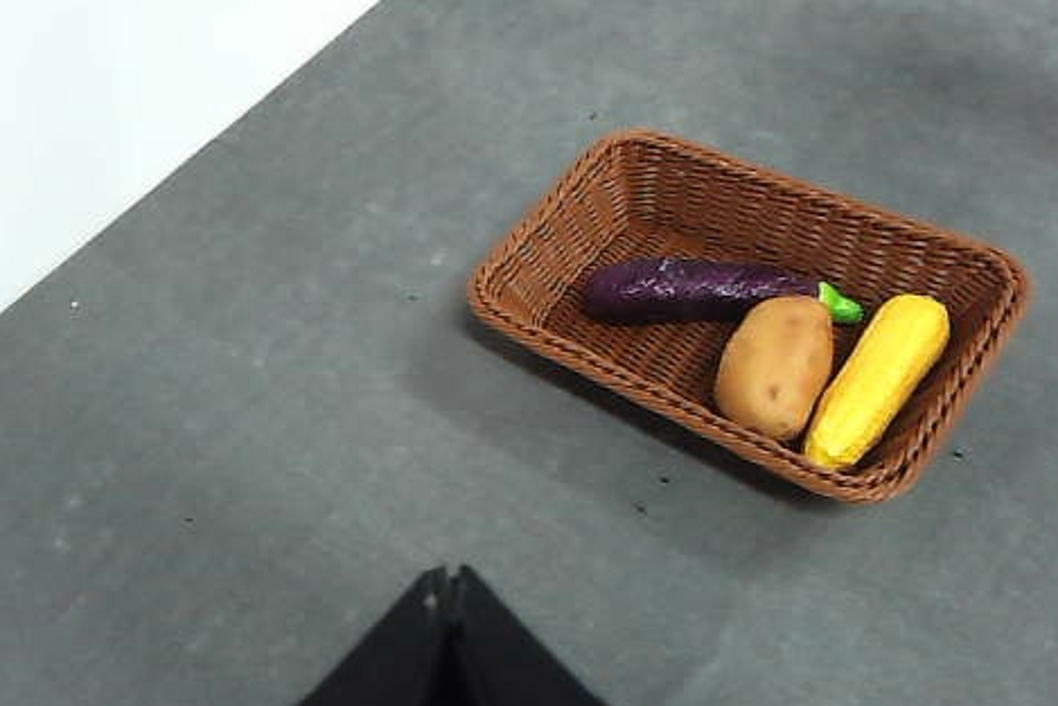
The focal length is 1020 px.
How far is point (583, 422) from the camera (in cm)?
65.4
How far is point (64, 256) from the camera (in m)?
0.857
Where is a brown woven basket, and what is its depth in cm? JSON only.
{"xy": [612, 213], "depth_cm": 72.5}
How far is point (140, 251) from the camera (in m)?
0.846
